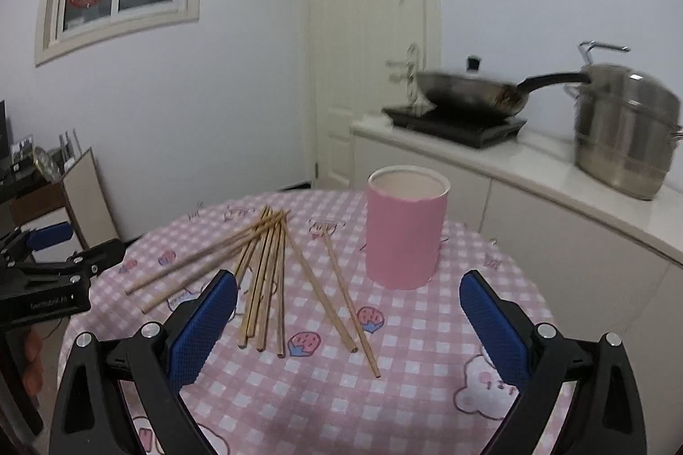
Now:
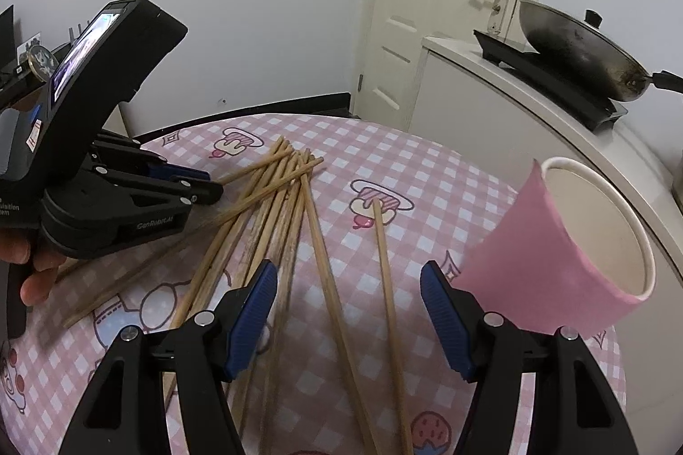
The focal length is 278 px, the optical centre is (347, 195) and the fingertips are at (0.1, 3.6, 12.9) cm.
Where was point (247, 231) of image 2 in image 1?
[257, 249]
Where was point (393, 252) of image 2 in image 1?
[335, 245]
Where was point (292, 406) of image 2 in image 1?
[292, 312]
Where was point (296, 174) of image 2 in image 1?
[277, 220]
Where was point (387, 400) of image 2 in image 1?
[342, 303]
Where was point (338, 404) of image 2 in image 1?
[316, 307]
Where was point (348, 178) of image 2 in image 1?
[307, 219]
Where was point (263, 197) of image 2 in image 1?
[261, 233]
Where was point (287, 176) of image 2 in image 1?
[272, 222]
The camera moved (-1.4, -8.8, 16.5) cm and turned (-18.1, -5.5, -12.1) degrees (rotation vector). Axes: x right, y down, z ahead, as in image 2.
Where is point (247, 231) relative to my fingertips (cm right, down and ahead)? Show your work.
In image 1: (257, 249)
Lens distortion: small
Corrected for the turn = (257, 249) rotated by (18.1, 5.5, 12.1) degrees = (286, 144)
Parallax in y = 144 - 231 = -87 px
Pixels from centre = 144 - 195 = -51 px
Depth = (focal length * move down - pixels from centre * move ahead) / parallax = (278 * (-8.8) - (-51) * 16.5) / (-87) = (-2446.4 - (-841.5)) / (-87) = -1604.9 / (-87) = 18.4 cm
Right of the camera ≈ -7.0 cm
Down from the camera ≈ 2.6 cm
Offset = (right, down, depth) - fingertips = (-7.0, 2.6, 18.4) - (0.1, 3.6, 12.9) = (-7.1, -1.0, 5.5) cm
Would the fingertips close on that exact spot? no
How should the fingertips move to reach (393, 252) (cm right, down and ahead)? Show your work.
In image 1: (335, 245)
Lens distortion: small
Corrected for the turn = (335, 245) rotated by (18.1, 5.5, 12.1) degrees = (361, 156)
Parallax in y = 156 - 252 = -96 px
Pixels from centre = 156 - 195 = -39 px
Depth = (focal length * move down - pixels from centre * move ahead) / parallax = (278 * (-8.8) - (-39) * 16.5) / (-96) = (-2446.4 - (-643.5)) / (-96) = -1802.9 / (-96) = 18.8 cm
Right of the camera = (x - centre x) * depth / focal length = (393 - 347) * 18.8 / 278 = 3.1 cm
Down from the camera = (y - centre y) * depth / focal length = (252 - 195) * 18.8 / 278 = 3.9 cm
Offset = (right, down, depth) - fingertips = (3.1, 3.9, 18.8) - (0.1, 3.6, 12.9) = (3.0, 0.3, 5.9) cm
Would the fingertips close on that exact spot? no
